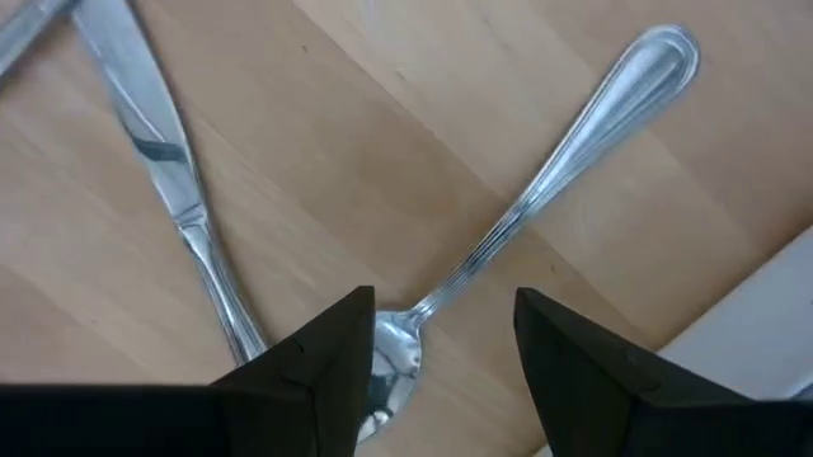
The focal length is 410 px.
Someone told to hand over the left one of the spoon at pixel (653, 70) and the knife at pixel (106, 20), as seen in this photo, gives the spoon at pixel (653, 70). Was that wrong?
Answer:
yes
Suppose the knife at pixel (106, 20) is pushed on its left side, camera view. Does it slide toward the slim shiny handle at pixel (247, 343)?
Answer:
yes
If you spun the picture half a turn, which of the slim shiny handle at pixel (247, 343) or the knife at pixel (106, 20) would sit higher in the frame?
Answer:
the slim shiny handle
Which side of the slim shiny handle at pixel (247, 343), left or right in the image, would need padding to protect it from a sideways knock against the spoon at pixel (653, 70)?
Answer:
right
